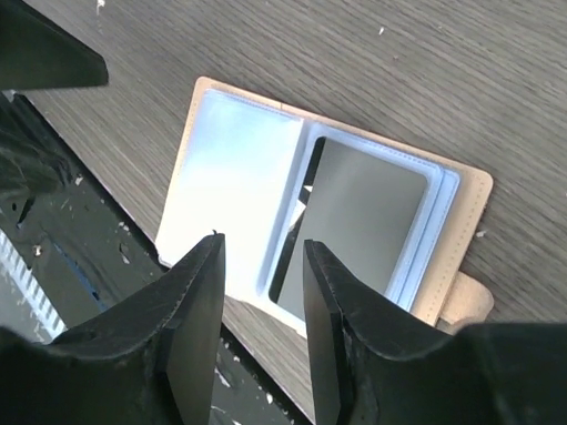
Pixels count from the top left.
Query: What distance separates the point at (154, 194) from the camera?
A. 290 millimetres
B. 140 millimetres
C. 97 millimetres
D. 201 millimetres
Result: A. 290 millimetres
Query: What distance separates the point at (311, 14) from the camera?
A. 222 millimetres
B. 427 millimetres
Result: A. 222 millimetres
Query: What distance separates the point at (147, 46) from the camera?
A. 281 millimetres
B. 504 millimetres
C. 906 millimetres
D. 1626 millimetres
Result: A. 281 millimetres
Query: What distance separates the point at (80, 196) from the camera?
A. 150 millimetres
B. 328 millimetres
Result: B. 328 millimetres
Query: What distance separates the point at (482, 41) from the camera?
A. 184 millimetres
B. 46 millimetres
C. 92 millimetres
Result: A. 184 millimetres
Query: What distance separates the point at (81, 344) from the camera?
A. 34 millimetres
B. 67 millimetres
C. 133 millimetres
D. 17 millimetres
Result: B. 67 millimetres
